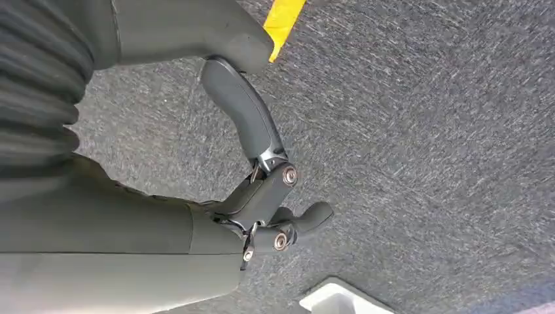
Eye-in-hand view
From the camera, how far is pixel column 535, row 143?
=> Approximately 23.6 in.
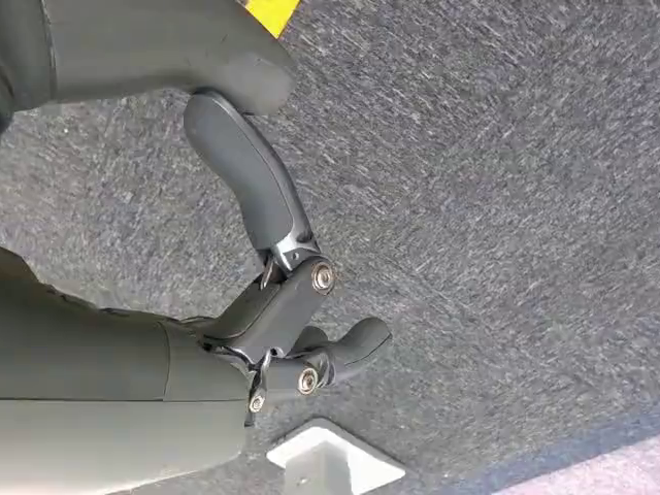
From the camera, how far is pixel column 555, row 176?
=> Approximately 26.3 in.
